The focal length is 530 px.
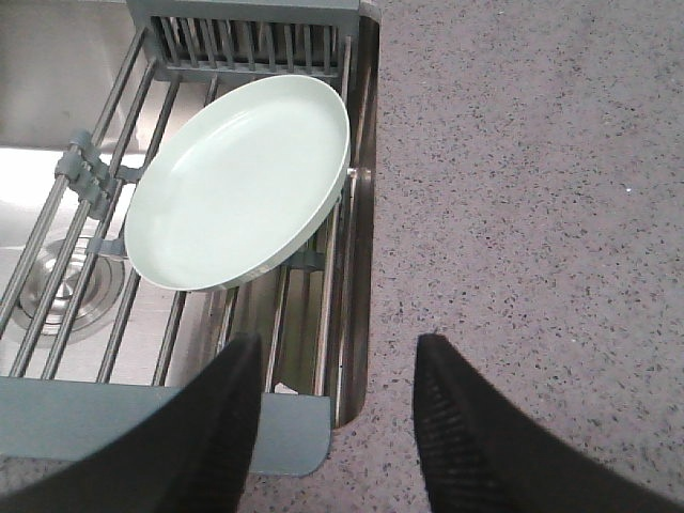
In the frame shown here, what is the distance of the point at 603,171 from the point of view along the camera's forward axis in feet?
1.108

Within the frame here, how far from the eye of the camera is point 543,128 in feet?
1.177

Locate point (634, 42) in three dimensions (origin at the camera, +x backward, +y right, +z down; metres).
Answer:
(-0.408, 0.223, -0.152)

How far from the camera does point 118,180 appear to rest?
0.420 meters

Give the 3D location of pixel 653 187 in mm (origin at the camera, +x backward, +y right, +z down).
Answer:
(-330, 192, -32)

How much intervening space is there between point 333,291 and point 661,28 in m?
0.335

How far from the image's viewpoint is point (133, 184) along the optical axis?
0.429 metres

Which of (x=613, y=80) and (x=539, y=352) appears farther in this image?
(x=613, y=80)

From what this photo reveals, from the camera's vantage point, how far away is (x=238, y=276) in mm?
337

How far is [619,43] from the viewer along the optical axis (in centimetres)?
40.7

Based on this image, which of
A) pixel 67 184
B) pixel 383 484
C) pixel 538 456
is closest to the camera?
pixel 538 456

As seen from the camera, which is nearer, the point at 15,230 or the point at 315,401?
the point at 315,401

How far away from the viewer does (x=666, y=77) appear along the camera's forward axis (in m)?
0.386

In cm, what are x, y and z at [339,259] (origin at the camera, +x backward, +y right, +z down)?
(-34.4, -0.2, 1.3)

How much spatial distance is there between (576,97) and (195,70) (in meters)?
0.326

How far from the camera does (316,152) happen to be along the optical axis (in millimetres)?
373

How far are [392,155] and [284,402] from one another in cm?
17.5

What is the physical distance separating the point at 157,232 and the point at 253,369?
0.305 m

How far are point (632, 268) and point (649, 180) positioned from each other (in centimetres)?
7.1

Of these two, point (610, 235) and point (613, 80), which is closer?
point (610, 235)

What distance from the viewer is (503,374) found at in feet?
0.873

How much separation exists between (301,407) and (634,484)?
20.0 centimetres

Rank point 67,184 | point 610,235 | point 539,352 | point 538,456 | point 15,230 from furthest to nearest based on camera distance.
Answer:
point 15,230, point 67,184, point 610,235, point 539,352, point 538,456
